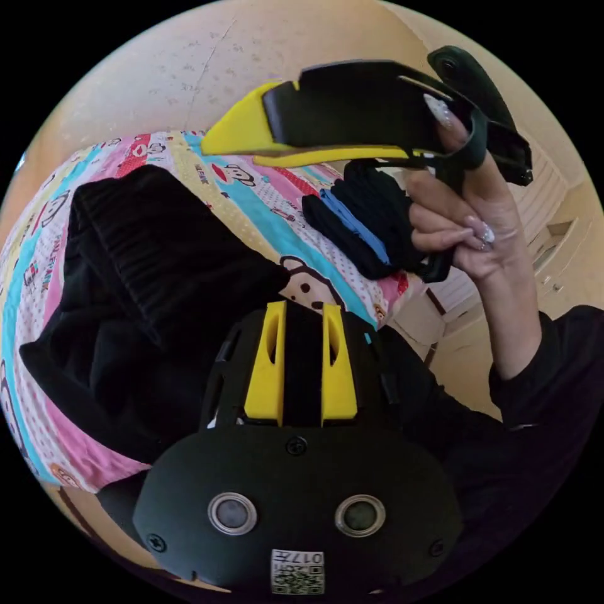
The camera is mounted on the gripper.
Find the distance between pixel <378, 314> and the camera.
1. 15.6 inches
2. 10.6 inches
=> 1
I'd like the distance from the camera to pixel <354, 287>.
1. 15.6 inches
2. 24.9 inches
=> 1
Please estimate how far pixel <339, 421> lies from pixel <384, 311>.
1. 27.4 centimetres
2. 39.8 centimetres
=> 2
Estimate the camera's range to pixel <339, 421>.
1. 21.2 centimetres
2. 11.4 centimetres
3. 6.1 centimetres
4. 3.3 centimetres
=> 3
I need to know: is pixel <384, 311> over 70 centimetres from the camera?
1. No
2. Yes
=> 1
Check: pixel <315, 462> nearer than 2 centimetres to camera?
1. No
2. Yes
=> 1
